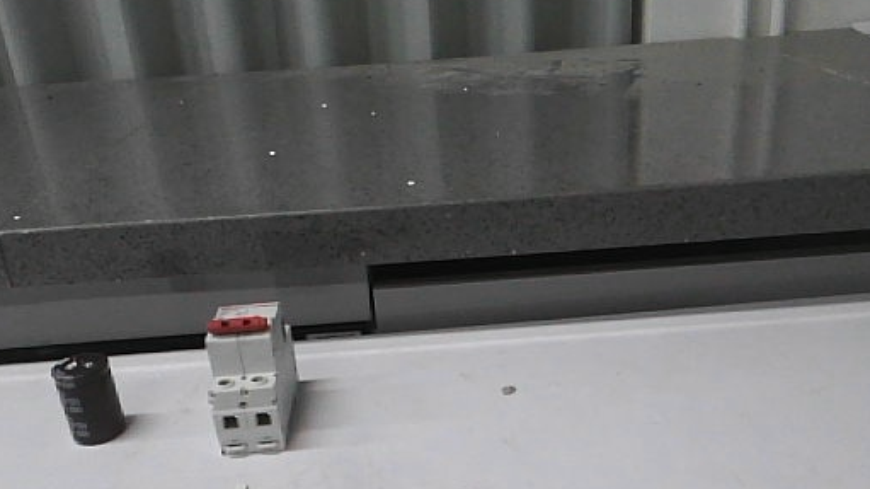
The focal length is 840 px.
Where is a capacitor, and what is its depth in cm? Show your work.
Location: (84, 377)
Endpoints: (75, 355), (104, 442)
Size in pixels = sqrt((104 - 75)^2 + (442 - 355)^2) = 92 px
Actual size ≈ 5.3 cm
Depth = focal length * actual size / size in pixels = 840 * 5.3 / 92 = 48.4 cm
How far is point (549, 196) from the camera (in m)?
0.541
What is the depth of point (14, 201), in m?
0.590
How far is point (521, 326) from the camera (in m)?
0.595
